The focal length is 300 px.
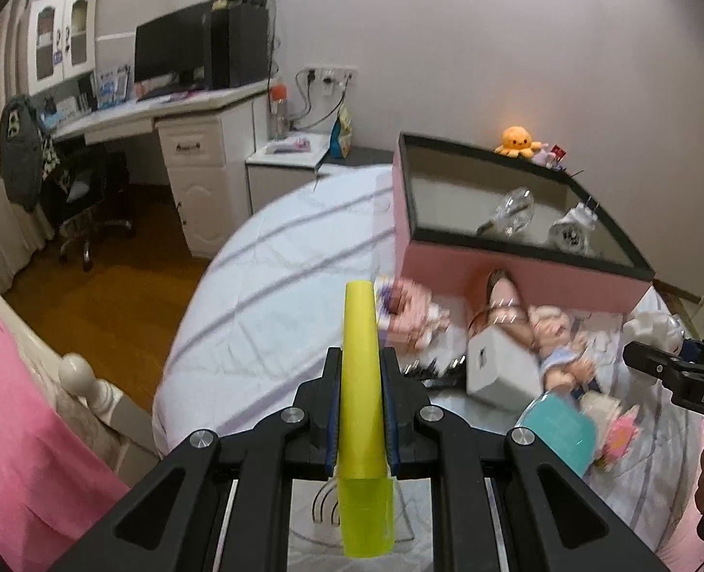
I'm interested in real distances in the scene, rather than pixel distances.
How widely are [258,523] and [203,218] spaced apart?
129.7cm

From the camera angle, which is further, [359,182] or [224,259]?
[359,182]

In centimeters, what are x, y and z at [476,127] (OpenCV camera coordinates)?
(58.7, -74.4, 118.0)

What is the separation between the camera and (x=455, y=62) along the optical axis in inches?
38.91

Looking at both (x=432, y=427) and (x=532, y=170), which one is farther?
(x=532, y=170)

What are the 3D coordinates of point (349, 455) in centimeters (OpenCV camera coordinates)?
(-0.1, 5.0, 7.8)

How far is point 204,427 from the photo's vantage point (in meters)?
0.141

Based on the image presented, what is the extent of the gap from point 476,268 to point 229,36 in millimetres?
1217

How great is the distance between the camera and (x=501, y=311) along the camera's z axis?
17.4cm

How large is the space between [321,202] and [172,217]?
5.282 ft

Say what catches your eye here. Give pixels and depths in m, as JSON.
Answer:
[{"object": "bed", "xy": [248, 310], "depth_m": 0.201}, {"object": "white block", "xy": [498, 366], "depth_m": 0.145}]

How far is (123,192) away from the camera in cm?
126.7

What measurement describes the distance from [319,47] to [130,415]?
1.489 meters

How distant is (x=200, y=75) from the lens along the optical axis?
105.8cm

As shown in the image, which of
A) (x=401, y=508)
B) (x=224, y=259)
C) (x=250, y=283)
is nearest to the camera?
(x=401, y=508)

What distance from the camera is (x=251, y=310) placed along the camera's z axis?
20.1 cm

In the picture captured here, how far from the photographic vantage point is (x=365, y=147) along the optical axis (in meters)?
1.338

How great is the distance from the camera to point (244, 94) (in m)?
0.917
